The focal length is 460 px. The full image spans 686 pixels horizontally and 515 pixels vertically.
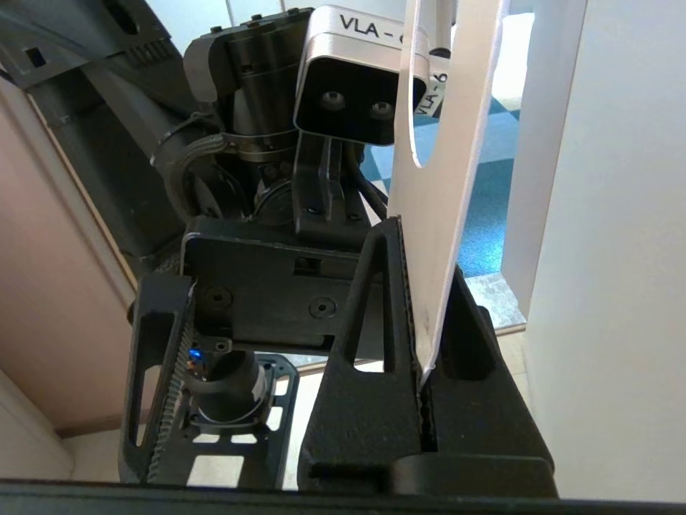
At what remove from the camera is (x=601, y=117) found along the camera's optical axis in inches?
25.52

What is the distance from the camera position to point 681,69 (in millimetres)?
440

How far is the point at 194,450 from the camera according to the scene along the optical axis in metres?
0.56

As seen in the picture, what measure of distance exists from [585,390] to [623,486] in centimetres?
17.2

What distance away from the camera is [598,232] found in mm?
674

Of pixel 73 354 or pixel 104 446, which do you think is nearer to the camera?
pixel 73 354

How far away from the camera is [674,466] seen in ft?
1.54

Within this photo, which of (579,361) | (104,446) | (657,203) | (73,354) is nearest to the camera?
(657,203)

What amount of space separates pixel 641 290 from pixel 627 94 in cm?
24.3

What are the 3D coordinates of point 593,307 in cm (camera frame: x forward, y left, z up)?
(69.6, -38.7, -7.7)

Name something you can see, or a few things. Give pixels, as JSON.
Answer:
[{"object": "card", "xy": [449, 143]}]

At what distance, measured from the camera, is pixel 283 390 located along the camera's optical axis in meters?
0.64

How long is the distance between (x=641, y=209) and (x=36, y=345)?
105.6cm

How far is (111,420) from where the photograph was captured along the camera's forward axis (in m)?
1.12

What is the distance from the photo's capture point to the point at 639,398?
545 millimetres

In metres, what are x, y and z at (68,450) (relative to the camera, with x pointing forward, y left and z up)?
(1.122, 0.658, -0.464)

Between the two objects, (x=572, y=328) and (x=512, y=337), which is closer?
(x=572, y=328)

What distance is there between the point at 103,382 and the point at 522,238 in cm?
106.1
